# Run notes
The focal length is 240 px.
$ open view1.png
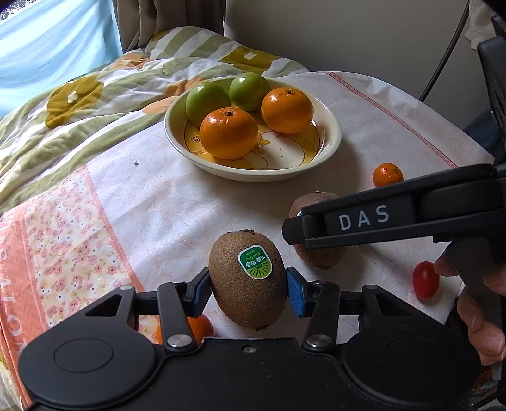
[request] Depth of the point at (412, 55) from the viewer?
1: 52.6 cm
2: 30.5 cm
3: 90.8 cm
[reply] 1
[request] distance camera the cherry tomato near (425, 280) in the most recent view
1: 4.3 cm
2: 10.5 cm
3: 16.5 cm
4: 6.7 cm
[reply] 3
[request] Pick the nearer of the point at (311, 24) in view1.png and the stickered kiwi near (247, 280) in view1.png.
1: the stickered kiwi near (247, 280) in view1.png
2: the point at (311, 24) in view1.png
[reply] 1
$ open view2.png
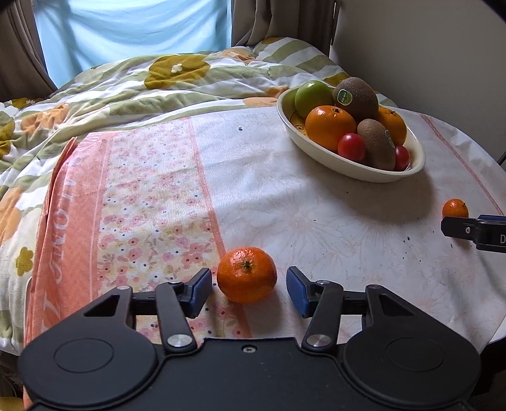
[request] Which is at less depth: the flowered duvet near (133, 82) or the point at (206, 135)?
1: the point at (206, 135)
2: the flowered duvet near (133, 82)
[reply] 1
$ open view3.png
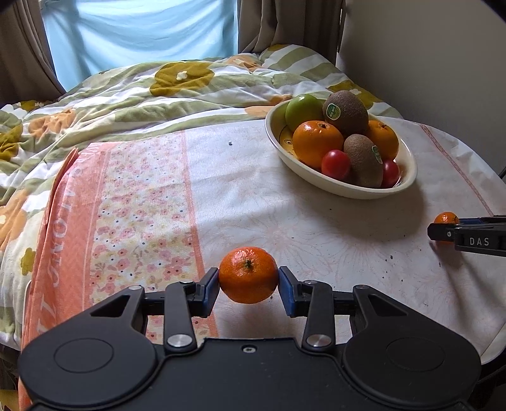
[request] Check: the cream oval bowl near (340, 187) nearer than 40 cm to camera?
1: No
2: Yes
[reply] 2
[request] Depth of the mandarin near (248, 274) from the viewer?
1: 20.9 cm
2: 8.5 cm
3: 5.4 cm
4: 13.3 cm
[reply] 4
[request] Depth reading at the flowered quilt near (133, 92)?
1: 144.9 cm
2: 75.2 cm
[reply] 2
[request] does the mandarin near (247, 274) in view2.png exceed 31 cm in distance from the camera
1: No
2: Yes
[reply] 1
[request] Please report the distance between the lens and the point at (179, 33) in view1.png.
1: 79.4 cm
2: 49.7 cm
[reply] 1
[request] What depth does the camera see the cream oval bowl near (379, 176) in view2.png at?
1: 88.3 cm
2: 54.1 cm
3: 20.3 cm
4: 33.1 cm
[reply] 3
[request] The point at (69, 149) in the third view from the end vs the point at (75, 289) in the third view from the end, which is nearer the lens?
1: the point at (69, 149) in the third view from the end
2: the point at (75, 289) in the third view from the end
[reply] 2
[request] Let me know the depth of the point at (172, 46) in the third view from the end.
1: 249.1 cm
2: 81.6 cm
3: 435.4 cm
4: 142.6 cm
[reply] 2
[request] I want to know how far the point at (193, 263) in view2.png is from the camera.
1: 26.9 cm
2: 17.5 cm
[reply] 2
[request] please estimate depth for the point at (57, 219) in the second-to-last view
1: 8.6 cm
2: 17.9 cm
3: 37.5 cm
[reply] 2
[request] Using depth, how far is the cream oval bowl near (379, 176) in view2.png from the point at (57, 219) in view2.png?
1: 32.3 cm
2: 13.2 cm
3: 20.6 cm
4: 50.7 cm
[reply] 1
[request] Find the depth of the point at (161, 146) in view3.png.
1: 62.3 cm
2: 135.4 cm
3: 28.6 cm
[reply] 3
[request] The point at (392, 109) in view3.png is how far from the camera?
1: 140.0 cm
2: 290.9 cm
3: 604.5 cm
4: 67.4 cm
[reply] 4
